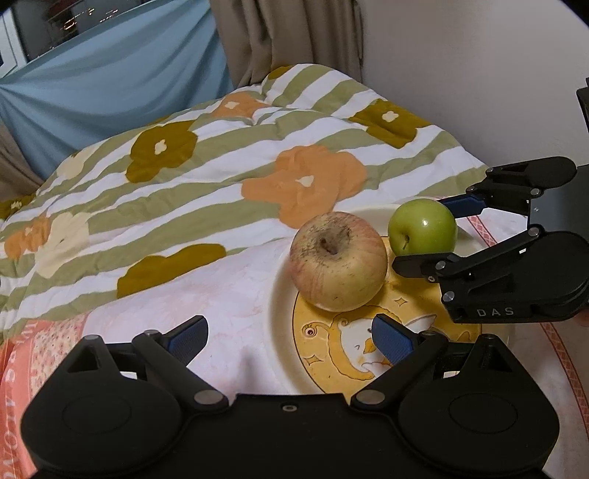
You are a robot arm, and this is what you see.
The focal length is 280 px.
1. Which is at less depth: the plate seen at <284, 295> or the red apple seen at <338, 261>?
red apple
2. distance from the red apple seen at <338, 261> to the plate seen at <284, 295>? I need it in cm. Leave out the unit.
6
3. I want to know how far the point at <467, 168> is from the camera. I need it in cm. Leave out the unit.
51
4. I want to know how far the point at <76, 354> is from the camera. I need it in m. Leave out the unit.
0.07
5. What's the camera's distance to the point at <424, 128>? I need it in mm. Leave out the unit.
613
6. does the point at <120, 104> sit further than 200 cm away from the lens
Nope.
